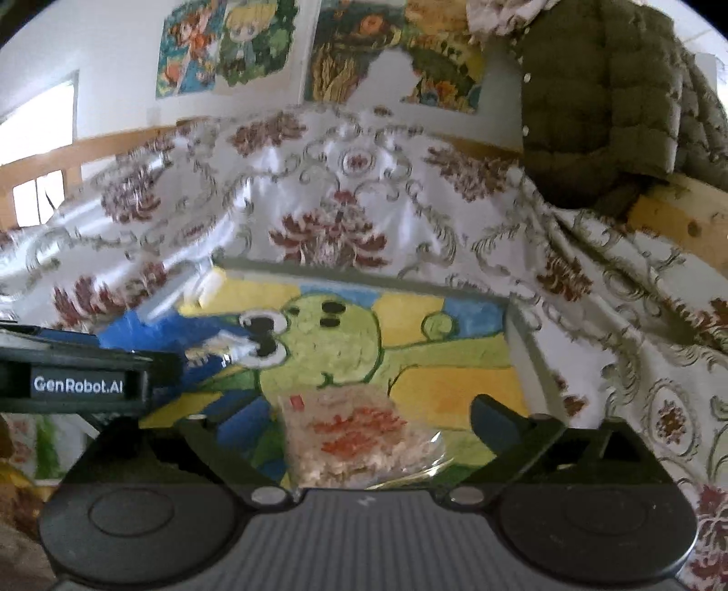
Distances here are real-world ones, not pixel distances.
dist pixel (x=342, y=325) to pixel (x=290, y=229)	198 mm
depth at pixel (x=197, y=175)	471 mm
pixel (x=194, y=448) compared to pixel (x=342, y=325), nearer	Pixel (x=194, y=448)
